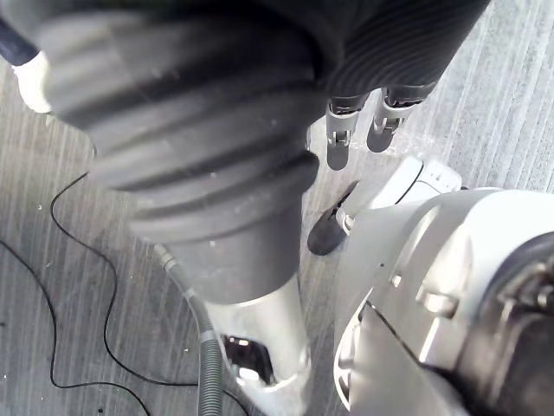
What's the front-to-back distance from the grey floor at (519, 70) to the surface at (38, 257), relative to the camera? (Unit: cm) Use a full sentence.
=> Seen from the camera, the surface at (38, 257) lies further off than the grey floor at (519, 70) by about 22.6 centimetres.
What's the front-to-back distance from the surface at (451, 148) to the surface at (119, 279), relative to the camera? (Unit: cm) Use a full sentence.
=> Seen from the camera, the surface at (119, 279) lies further off than the surface at (451, 148) by about 14.8 centimetres.
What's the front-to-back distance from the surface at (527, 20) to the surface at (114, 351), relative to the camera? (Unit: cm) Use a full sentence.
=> Seen from the camera, the surface at (114, 351) lies further off than the surface at (527, 20) by about 20.3 centimetres.
